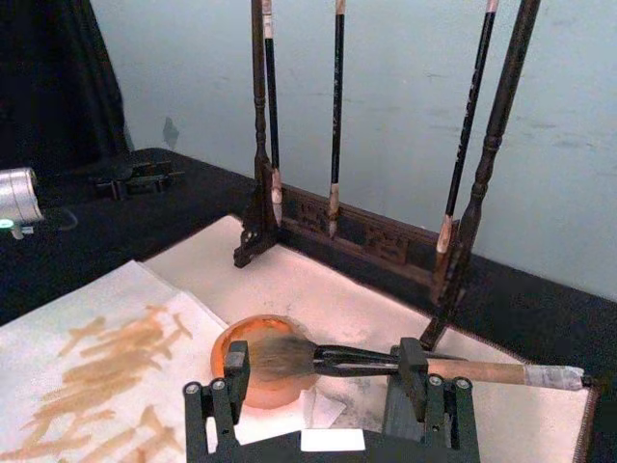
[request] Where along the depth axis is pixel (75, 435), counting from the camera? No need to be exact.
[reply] 31cm
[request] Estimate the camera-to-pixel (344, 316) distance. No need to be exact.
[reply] 42cm
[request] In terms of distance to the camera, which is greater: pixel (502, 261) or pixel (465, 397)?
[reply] pixel (502, 261)
